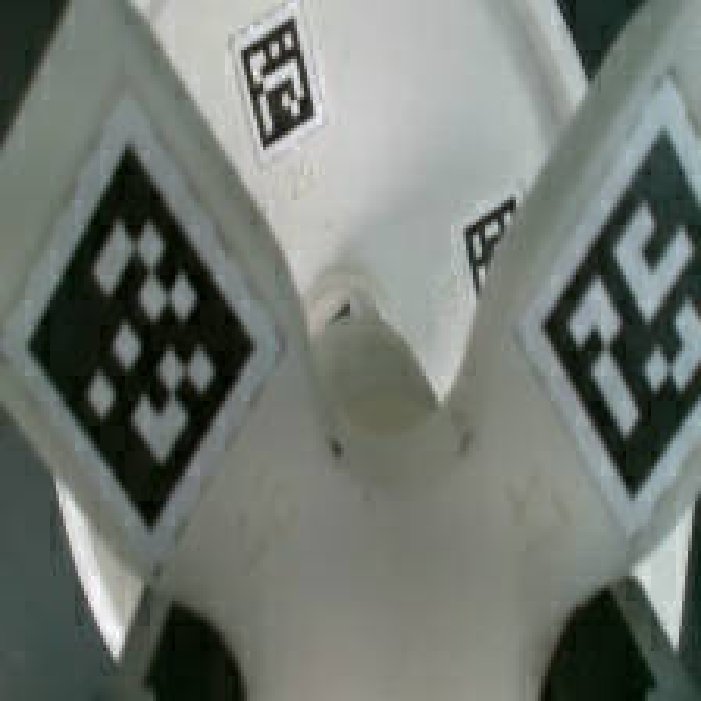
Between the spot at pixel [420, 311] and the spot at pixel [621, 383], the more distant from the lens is the spot at pixel [420, 311].
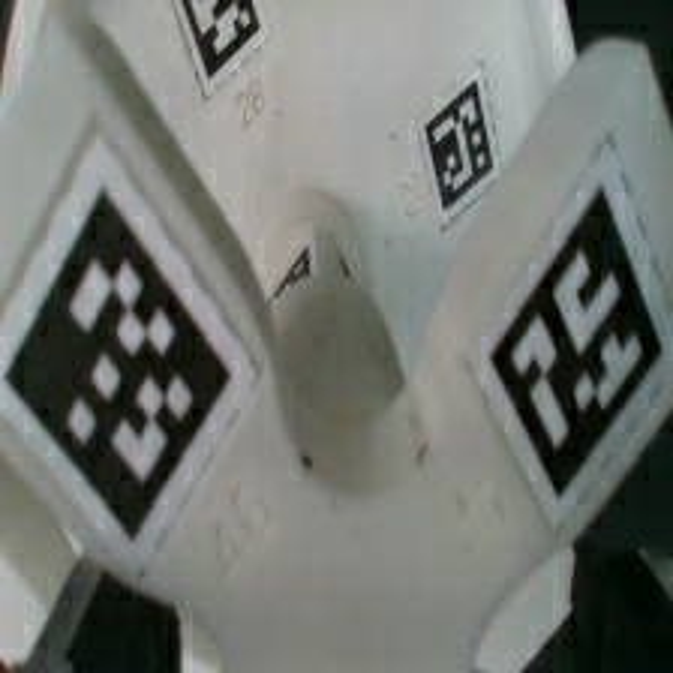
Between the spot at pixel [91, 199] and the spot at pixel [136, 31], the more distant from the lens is the spot at pixel [136, 31].
